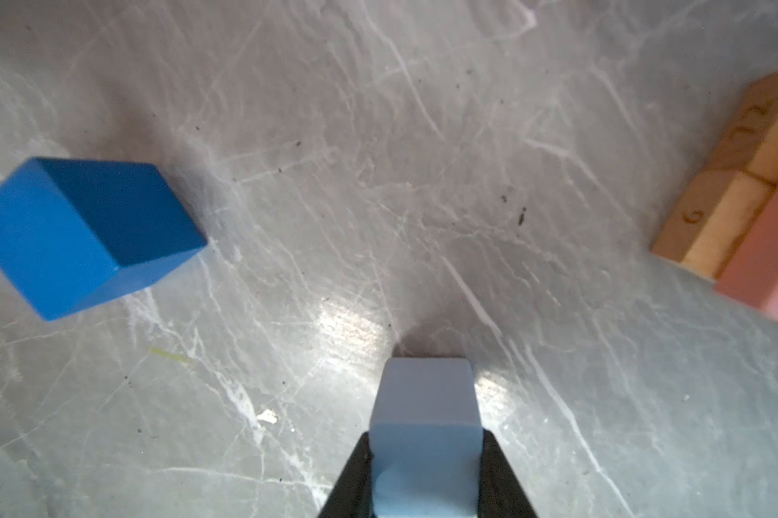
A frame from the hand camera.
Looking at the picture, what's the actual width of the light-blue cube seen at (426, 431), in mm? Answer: 29
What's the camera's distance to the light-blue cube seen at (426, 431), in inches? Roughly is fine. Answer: 3
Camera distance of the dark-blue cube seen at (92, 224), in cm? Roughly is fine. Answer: 8
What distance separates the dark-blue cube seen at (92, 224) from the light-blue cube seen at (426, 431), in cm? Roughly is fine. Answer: 10
